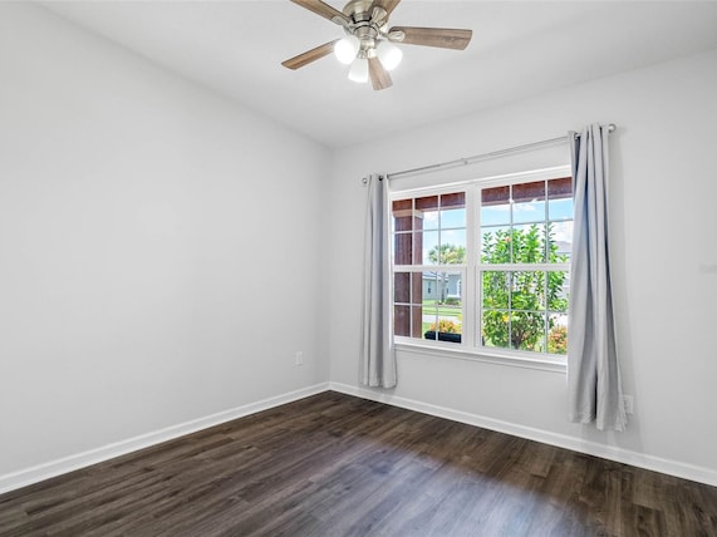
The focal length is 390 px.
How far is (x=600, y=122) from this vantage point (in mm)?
2851

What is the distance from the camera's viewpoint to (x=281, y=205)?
3780mm

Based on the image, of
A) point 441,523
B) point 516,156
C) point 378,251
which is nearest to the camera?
point 441,523

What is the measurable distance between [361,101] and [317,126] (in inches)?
27.0

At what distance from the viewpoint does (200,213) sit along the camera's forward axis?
3044 mm

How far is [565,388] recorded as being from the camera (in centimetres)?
296

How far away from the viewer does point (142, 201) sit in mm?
2662

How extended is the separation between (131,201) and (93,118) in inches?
21.5

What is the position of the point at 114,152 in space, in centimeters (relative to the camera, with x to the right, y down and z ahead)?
(-161, -77, 251)

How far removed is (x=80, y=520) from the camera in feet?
6.01

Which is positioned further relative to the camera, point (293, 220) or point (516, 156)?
point (293, 220)

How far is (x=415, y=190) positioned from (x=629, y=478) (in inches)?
106

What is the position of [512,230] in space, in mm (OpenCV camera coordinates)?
(1284, -320, 3312)

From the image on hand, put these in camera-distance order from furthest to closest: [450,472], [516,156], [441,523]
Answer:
[516,156], [450,472], [441,523]

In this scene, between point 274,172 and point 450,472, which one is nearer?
point 450,472

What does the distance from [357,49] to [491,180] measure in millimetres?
1862

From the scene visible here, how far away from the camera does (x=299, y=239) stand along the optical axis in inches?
157

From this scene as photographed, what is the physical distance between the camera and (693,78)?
2583mm

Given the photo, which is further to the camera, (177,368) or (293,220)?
(293,220)

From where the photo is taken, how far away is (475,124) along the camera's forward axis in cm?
343

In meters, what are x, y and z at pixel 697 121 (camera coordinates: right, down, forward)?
(2.14, -0.93, 2.56)

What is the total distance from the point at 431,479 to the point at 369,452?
509mm

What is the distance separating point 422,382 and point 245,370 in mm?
1621
